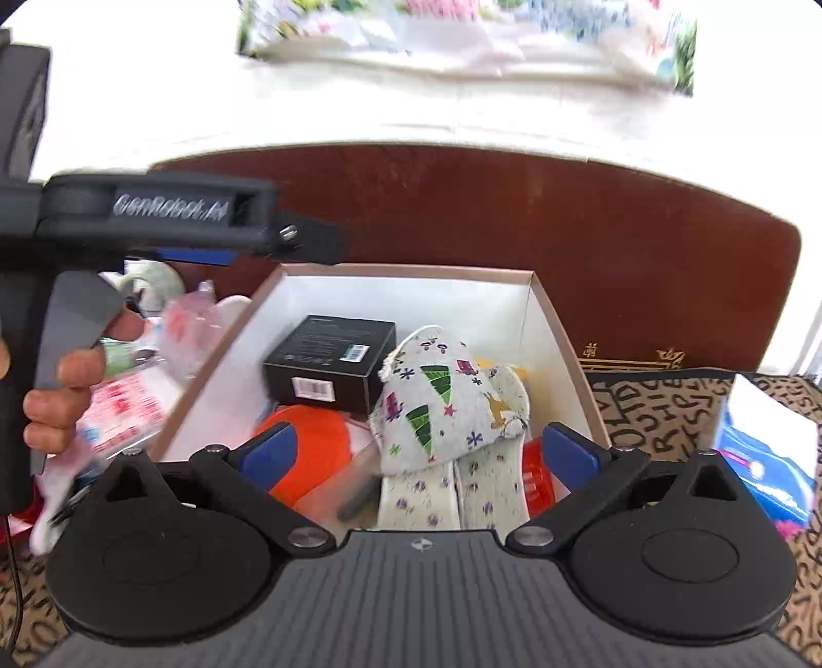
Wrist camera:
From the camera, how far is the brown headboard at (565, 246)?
374 mm
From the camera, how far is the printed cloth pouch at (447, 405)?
279 mm
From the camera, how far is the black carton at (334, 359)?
336 mm
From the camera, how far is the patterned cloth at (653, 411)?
367 mm
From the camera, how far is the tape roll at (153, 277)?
377 mm
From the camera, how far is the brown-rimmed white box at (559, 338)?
301 mm
